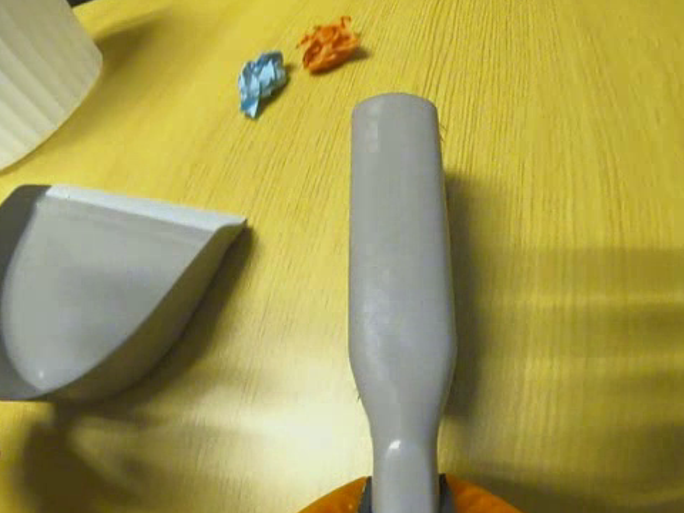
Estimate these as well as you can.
Q: For this image, is the blue scrap at (261, 81) less than 600 mm away from the camera? Return a boolean.
A: True
Q: How far does the spot at (577, 218) lie from the point of view of this shot?
A: 231 mm
Q: Say the depth of the broom at (399, 294).
A: 121 mm
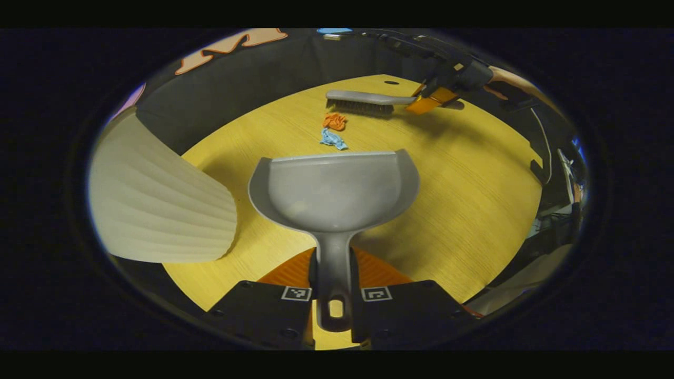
Q: For this image, is the broom at (363, 101) less than 400 mm away from the camera? Return a boolean.
A: True
Q: How far does the spot at (211, 247) lie from the point of view of this shot?
A: 173 mm
Q: Say the depth of the spot at (425, 158).
A: 260 mm
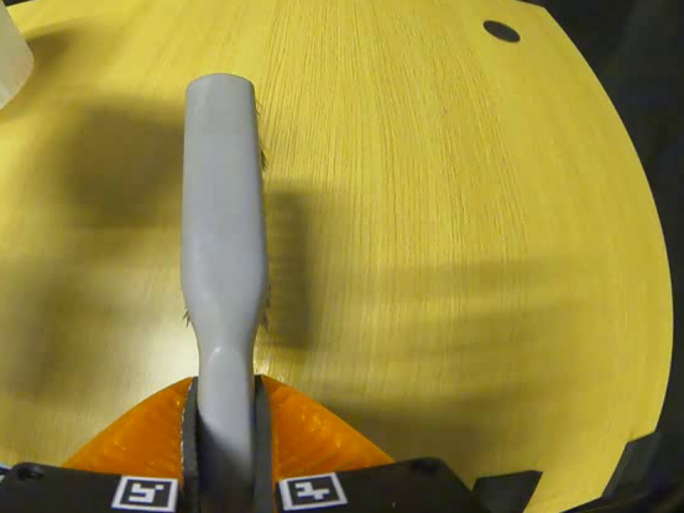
Q: For this image, is the spot at (307, 230) less than 130 mm away from the camera? Return a boolean.
A: False
Q: How far does the spot at (484, 267) lie from the point of view of this shot?
A: 231 mm
Q: Say the depth of the broom at (223, 216).
A: 117 mm
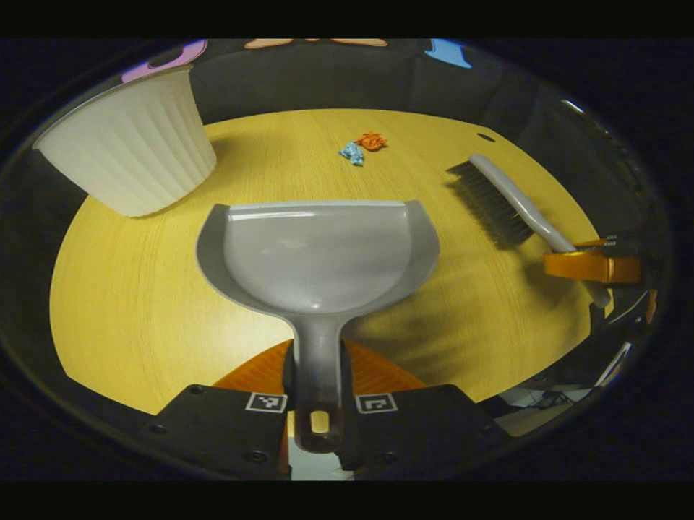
Q: For this image, is the desktop at (150, 318) less than 120 mm away from the camera? Return a boolean.
A: False
Q: How far does the spot at (471, 390) lie from the point of view of this shot?
A: 163 mm
Q: Say the depth of the spot at (230, 240).
A: 208 mm
